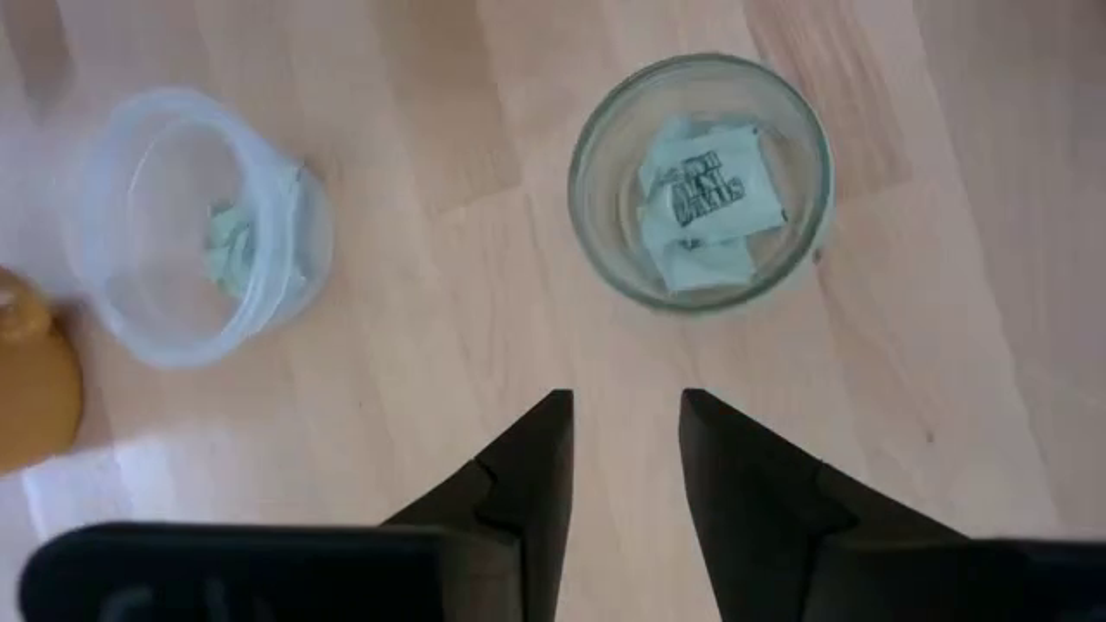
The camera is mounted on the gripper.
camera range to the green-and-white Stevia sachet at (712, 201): 7 inches
